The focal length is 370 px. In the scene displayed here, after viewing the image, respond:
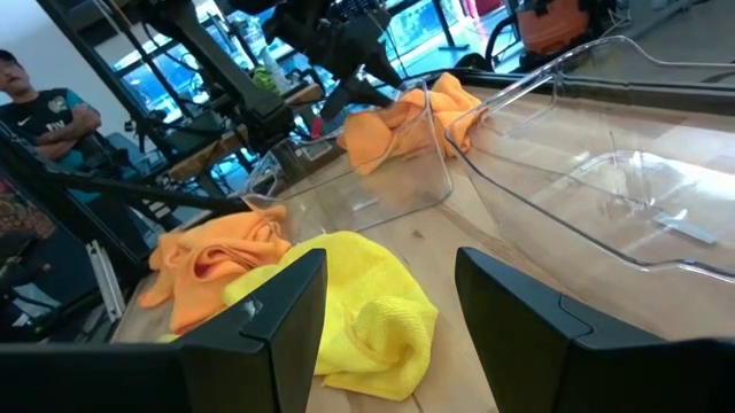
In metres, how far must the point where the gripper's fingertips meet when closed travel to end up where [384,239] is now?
0.299

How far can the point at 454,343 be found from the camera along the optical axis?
10.41 inches

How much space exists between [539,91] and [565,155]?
201 mm

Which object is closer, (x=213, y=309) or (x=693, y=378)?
(x=693, y=378)

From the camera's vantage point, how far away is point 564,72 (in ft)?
1.700

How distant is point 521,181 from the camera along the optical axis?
38.1 centimetres

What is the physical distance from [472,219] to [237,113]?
0.493 m

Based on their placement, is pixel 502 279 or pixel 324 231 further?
pixel 324 231

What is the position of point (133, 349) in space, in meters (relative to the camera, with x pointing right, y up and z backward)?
(-0.022, -0.013, -0.035)

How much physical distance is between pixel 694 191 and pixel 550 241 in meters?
0.107

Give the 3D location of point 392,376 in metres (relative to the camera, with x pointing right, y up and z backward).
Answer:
(0.017, -0.120, -0.262)

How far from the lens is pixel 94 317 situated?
759mm

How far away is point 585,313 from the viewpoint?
6.9 centimetres

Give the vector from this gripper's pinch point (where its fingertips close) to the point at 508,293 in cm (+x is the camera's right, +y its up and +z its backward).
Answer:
(1.9, 0.0, 3.0)

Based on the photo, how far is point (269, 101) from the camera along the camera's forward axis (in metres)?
0.658

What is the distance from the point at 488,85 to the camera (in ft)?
2.159

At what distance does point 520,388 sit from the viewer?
7.6cm

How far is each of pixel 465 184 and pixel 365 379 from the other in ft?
0.792

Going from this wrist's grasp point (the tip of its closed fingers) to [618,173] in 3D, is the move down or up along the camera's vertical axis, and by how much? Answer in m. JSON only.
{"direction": "up", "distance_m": 0.048}

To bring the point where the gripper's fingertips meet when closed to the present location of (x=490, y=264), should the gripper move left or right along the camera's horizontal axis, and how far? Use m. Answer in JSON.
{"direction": "right", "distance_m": 0.020}

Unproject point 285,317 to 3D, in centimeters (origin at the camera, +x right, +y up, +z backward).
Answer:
(-1.5, -1.9, -6.6)

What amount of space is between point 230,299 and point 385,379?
0.795 ft

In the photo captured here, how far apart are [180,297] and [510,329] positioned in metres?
0.534

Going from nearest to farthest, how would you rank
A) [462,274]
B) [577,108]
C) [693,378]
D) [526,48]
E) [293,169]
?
[693,378], [462,274], [577,108], [293,169], [526,48]

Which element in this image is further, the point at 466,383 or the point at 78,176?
the point at 78,176

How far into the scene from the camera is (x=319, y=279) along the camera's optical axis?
0.297 ft

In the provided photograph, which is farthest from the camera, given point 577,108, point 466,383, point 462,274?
point 577,108
